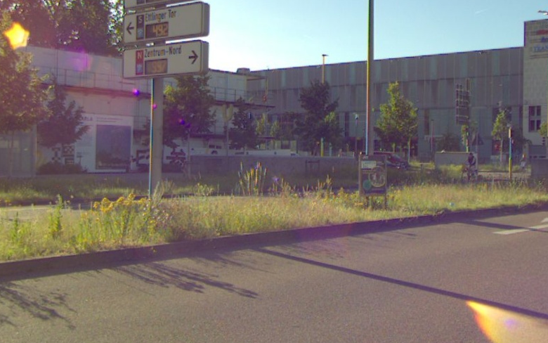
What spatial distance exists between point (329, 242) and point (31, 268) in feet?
14.0

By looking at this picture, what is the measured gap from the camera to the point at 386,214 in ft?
42.0

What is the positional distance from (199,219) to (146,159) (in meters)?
42.3

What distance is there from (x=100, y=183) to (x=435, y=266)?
17285 millimetres

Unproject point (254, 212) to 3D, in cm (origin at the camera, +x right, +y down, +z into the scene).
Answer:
(-31, 60, 1058)

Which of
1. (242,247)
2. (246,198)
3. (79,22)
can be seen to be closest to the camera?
(242,247)

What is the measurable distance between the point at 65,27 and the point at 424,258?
5424 cm

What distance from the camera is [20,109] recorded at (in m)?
25.1

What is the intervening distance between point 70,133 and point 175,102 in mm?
16349

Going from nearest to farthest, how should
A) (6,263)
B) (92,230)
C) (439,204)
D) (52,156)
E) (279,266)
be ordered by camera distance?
1. (6,263)
2. (279,266)
3. (92,230)
4. (439,204)
5. (52,156)

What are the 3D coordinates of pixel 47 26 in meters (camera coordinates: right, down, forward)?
(-19.06, -11.72, 56.69)

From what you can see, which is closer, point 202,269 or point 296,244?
point 202,269

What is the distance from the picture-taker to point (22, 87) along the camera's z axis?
25145 mm

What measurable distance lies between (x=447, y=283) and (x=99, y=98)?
46991 mm

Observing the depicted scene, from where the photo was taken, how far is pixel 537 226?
1257 centimetres

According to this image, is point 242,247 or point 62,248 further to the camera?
point 242,247

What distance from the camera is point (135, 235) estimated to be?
9.16m

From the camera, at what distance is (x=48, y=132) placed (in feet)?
145

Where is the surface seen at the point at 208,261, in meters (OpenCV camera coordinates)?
(-0.78, 1.02, 8.16)

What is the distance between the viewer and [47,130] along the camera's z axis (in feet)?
147

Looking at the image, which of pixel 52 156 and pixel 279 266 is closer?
pixel 279 266

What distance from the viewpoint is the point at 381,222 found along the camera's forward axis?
1231 centimetres

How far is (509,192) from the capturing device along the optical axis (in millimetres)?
18188
